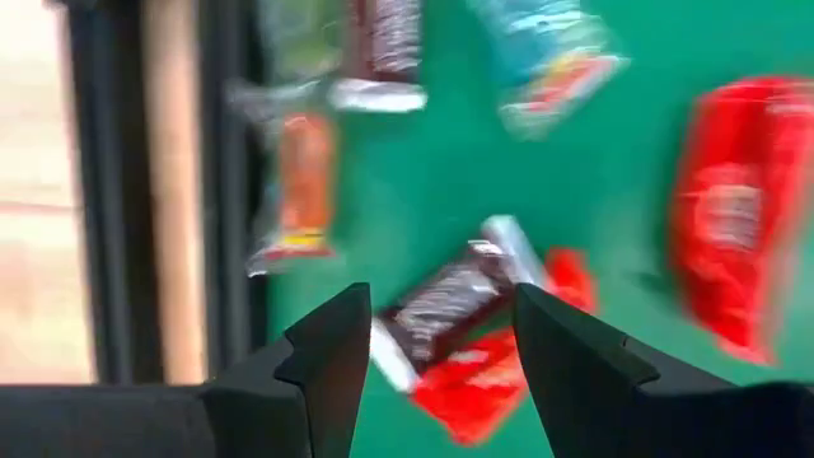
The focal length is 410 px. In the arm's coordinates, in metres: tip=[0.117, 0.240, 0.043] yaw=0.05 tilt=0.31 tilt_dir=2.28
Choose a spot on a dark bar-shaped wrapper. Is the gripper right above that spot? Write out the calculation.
Dark bar-shaped wrapper: pixel (422, 326)
Where the gripper would land: (460, 272)
Offset right in the image ≈ -0.014 m
Offset up in the image ≈ -0.021 m
Image right, in the arm's axes = (cos(yaw), sin(yaw)) = (cos(0.05), sin(0.05)) = (0.999, 0.050)
Image up, in the arm's axes = (-sin(yaw), cos(yaw)) = (-0.050, 0.999)
Move = offset right × image right + offset up × image up = -0.014 × (0.999, 0.050) + (-0.021) × (-0.050, 0.999) = (-0.013, -0.022) m
Target = tip + move = (0.117, 0.240) + (-0.013, -0.022) = (0.104, 0.218) m
Length of the move = √((-0.013)² + (-0.022)²) = 0.026 m
Lined up (within 0.02 m)? 0.026 ≥ 0.02, so no
